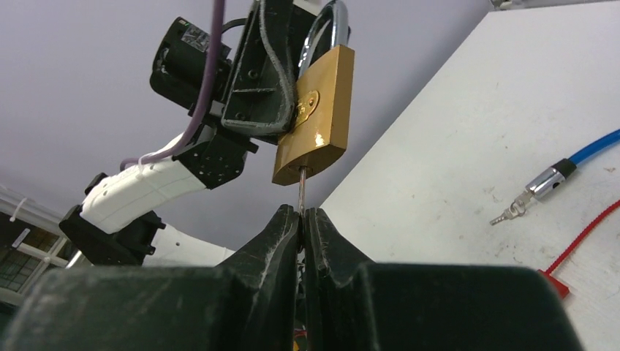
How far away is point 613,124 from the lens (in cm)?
41.7

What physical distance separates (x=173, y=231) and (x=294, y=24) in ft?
1.31

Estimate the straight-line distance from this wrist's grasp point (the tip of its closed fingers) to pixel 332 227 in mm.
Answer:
38

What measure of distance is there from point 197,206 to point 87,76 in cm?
35.9

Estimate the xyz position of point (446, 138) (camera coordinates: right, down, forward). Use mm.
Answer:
(276, -73, 630)

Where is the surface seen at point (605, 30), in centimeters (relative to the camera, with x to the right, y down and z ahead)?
(47.5, -23.1, 50.1)

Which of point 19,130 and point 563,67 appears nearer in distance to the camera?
point 563,67

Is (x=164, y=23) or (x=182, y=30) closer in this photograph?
(x=182, y=30)

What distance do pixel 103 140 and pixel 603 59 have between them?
907 millimetres

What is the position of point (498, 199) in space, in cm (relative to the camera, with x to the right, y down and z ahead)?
(29.0, 3.8, 47.7)

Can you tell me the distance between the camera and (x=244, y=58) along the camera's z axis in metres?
0.22

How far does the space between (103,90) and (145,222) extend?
333 mm

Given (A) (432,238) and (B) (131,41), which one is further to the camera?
(B) (131,41)

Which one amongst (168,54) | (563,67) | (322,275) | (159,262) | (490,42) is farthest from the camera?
(490,42)

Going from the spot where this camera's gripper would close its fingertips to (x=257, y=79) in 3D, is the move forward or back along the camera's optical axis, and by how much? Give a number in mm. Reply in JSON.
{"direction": "forward", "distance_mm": 69}

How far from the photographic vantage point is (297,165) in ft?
0.48

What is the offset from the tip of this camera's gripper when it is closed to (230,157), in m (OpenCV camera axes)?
(-0.077, -0.036, 0.180)

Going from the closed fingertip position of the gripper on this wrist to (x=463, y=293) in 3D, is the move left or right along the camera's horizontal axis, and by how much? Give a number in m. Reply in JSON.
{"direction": "right", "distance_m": 0.019}

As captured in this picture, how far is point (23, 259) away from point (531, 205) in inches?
122.99

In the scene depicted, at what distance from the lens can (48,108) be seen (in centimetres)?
61.6

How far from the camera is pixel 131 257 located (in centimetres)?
44.6

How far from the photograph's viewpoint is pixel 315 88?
0.490 feet

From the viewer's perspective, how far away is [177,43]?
0.27 metres

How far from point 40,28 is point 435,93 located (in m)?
0.80

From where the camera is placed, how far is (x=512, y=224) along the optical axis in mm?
441

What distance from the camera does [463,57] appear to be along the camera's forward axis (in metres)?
0.73

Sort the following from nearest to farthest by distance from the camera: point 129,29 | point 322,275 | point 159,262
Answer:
1. point 322,275
2. point 159,262
3. point 129,29
